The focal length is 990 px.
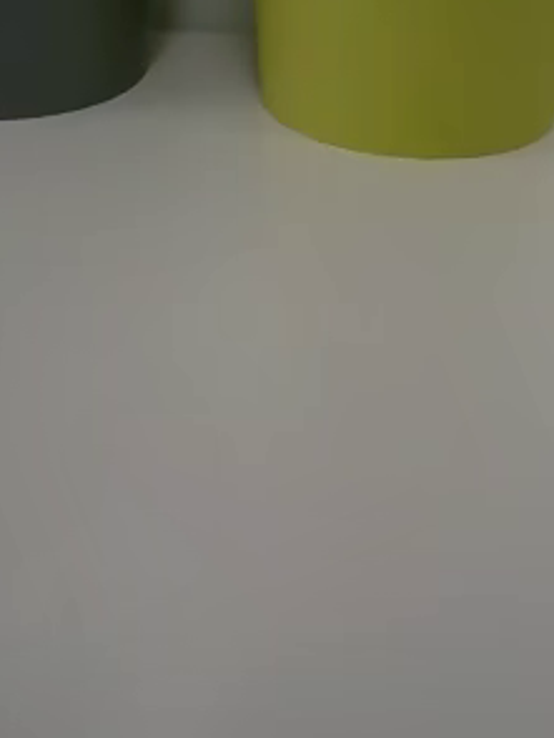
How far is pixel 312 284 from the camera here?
14.68 inches

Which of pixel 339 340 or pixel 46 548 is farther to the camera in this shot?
pixel 339 340

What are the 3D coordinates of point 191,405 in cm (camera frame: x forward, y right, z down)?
(31.1, -2.7, 1.1)

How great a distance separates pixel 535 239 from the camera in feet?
1.336

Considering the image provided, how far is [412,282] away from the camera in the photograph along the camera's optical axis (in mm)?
377

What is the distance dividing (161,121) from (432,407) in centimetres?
25.3

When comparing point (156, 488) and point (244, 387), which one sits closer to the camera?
point (156, 488)

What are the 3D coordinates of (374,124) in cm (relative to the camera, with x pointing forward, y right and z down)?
(46.2, 4.6, -11.6)

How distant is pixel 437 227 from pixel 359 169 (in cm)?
6.1

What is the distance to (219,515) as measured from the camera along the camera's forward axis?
27.3cm

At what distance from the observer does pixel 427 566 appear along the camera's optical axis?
262mm

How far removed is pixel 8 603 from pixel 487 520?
12.9 cm

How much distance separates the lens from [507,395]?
32.2cm

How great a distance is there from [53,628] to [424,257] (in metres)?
0.218

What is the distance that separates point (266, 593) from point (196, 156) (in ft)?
0.873

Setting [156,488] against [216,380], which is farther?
[216,380]

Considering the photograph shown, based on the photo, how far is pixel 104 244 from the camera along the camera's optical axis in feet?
1.286

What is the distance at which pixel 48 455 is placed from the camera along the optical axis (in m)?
0.289

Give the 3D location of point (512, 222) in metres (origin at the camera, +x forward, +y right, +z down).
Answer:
(0.419, 0.100, -0.063)

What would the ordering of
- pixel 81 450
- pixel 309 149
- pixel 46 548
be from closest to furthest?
pixel 46 548, pixel 81 450, pixel 309 149

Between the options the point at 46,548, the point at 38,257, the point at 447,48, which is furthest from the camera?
the point at 447,48

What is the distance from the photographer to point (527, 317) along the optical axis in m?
0.359

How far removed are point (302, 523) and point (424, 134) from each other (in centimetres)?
25.1
